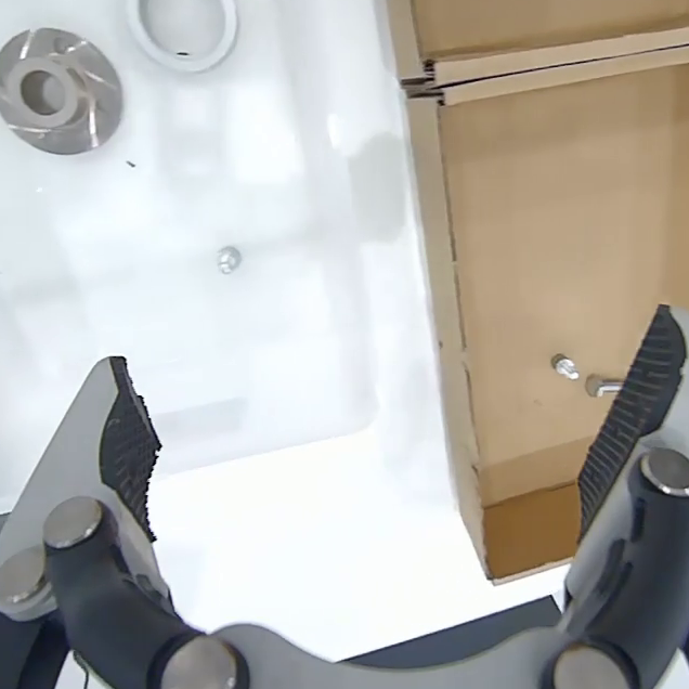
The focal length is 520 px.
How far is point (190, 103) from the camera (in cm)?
26.0
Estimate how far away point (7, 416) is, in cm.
30.4
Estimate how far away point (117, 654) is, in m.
0.06
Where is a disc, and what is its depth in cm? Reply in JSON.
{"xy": [56, 91], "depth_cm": 23.3}
